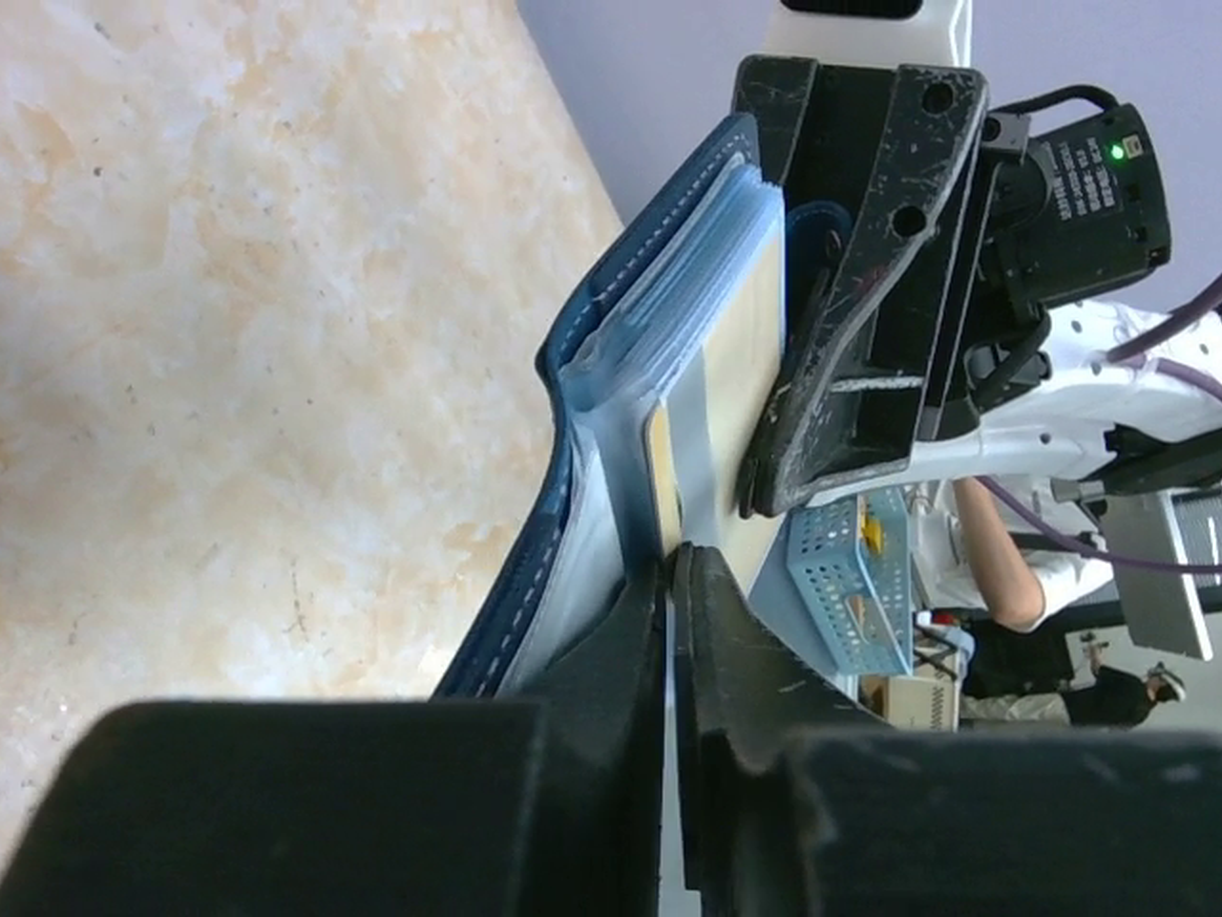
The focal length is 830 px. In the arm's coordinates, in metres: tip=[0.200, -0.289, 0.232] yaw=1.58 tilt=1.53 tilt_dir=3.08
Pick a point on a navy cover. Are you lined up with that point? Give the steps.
Navy cover: at (564, 501)
Where the gripper would land, going straight down: (13, 732)
Error right in the picture ≈ -0.045 m (measured in the arm's xy plane; from this camera angle, the point appears right of the landing spot)
Error up in the picture ≈ -0.013 m (measured in the arm's xy plane; from this camera angle, the point appears above the landing spot)
Picture right, in the arm's axes = (cos(yaw), sin(yaw)) = (cos(1.58), sin(1.58)) = (-0.009, 1.000)
Picture up, in the arm's axes = (-sin(yaw), cos(yaw)) = (-1.000, -0.009)
Move = error right × picture right + error up × picture up = -0.045 × (-0.009, 1.000) + (-0.013) × (-1.000, -0.009) = (0.013, -0.045) m
Target = tip + move = (0.200, -0.289) + (0.013, -0.045) = (0.213, -0.334) m
Distance to move = √(0.013² + (-0.045)²) = 0.047 m
Lined up (within 0.02 m)? 0.047 ≥ 0.02, so no
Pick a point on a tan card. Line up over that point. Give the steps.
Tan card: at (743, 363)
Where the gripper would land, going straight down: (13, 732)
Error right in the picture ≈ -0.015 m (measured in the arm's xy plane; from this camera angle, the point appears right of the landing spot)
Error up in the picture ≈ 0.029 m
Picture right, in the arm's axes = (cos(yaw), sin(yaw)) = (cos(1.58), sin(1.58)) = (-0.009, 1.000)
Picture up, in the arm's axes = (-sin(yaw), cos(yaw)) = (-1.000, -0.009)
Move = error right × picture right + error up × picture up = -0.015 × (-0.009, 1.000) + 0.029 × (-1.000, -0.009) = (-0.029, -0.015) m
Target = tip + move = (0.200, -0.289) + (-0.029, -0.015) = (0.171, -0.304) m
Distance to move = √((-0.029)² + (-0.015)²) = 0.033 m
Lined up before moving (within 0.02 m)? 0.033 ≥ 0.02, so no
